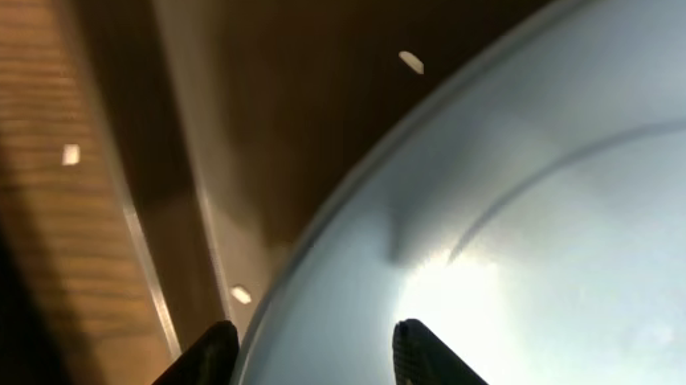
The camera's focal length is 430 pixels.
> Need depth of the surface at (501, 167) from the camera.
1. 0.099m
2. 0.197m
1. 0.099m
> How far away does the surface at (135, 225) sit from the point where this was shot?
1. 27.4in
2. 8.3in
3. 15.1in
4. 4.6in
4. 4.6in
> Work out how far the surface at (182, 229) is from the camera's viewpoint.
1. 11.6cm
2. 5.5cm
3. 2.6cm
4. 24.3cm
1. 11.6cm
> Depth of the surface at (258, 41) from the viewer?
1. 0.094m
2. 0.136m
1. 0.094m
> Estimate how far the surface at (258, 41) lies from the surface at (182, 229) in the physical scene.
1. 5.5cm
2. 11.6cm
1. 5.5cm
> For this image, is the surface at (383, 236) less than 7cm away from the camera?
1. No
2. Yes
1. No
